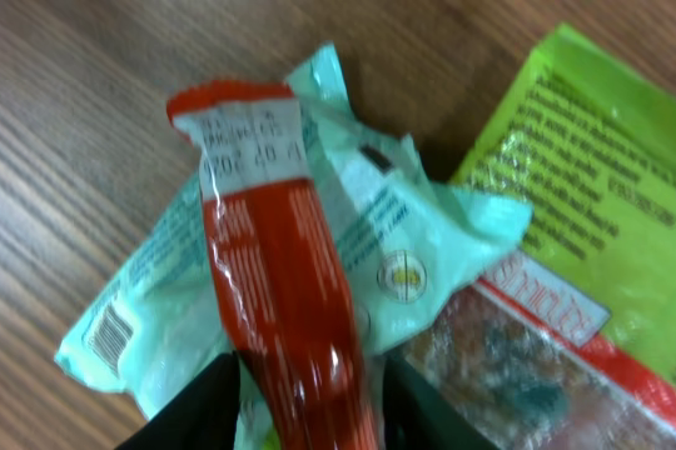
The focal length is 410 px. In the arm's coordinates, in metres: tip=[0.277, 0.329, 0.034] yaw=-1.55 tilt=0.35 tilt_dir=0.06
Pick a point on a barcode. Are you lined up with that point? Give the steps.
Barcode: at (112, 333)
Going straight down, the gripper lands at: (309, 372)
Gap right in the image ~ -0.055 m
Gap up in the image ~ 0.003 m
Image right, in the arm's axes = (cos(yaw), sin(yaw)) = (cos(-1.55), sin(-1.55)) = (0.021, -1.000)
Image up, in the arm's axes = (-sin(yaw), cos(yaw)) = (1.000, 0.021)
Move = gap right * image right + gap up * image up = -0.055 * (0.021, -1.000) + 0.003 * (1.000, 0.021) = (0.002, 0.055) m
New position = tip + move = (0.277, 0.329) + (0.002, 0.055) = (0.279, 0.384) m
Length of the move = sqrt(0.002**2 + 0.055**2) = 0.055 m
Lined up (within 0.02 m)? 0.055 >= 0.02, so no
